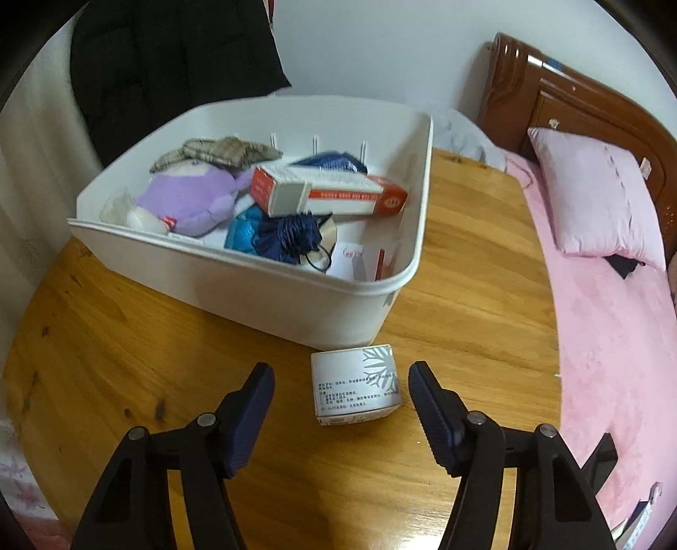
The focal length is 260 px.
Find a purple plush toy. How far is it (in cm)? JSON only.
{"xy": [190, 199], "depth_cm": 17.8}
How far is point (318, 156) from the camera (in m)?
0.24
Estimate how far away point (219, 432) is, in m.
0.07
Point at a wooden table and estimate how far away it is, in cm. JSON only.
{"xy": [135, 356], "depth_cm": 15.4}
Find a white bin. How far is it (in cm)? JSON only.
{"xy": [261, 292], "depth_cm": 11.6}
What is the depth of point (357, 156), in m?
0.28
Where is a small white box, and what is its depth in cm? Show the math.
Position in the image: (355, 389)
Edge pixels: (312, 390), (398, 380)
Span in the image = sqrt((398 - 312)**2 + (390 - 380)**2) = 87 px
Real span ~ 4.1 cm
Depth = focal length * real span / span in the image = 260 * 4.1 / 87 = 12.3 cm
